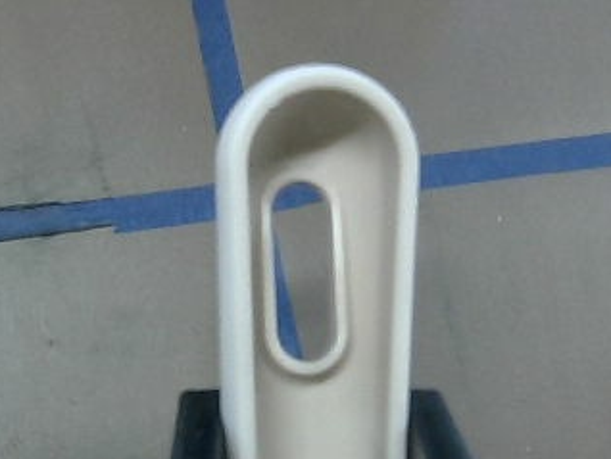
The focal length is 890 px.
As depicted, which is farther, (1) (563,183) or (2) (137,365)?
(1) (563,183)

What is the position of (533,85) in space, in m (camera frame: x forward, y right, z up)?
(0.275, 0.069, 0.044)

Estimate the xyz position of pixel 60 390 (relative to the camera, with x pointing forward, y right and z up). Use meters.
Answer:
(0.220, -0.062, -0.041)

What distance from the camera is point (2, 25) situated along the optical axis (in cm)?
24.2

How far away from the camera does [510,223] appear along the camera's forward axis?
261mm

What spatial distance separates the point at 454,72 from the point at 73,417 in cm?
14.8

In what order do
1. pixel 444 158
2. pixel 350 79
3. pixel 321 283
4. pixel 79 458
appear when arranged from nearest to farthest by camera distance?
pixel 350 79 < pixel 79 458 < pixel 321 283 < pixel 444 158

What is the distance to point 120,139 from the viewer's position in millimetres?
241

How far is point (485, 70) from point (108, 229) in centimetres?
12.3

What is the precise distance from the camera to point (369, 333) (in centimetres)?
15.4

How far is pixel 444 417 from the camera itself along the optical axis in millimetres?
144

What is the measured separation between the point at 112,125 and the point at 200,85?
0.028 metres

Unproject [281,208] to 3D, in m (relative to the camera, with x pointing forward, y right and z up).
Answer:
(0.238, -0.007, 0.006)

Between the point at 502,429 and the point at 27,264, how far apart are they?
5.27 inches

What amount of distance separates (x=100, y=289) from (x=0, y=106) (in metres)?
0.057

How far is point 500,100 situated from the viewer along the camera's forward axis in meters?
0.271

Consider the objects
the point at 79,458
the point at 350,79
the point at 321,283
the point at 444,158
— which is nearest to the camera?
the point at 350,79

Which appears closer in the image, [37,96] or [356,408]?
[356,408]

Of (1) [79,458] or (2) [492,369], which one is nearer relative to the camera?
(1) [79,458]

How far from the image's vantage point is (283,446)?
157mm

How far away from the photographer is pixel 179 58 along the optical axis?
0.826ft

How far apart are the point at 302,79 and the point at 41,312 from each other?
0.117 m

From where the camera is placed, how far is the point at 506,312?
0.253 metres
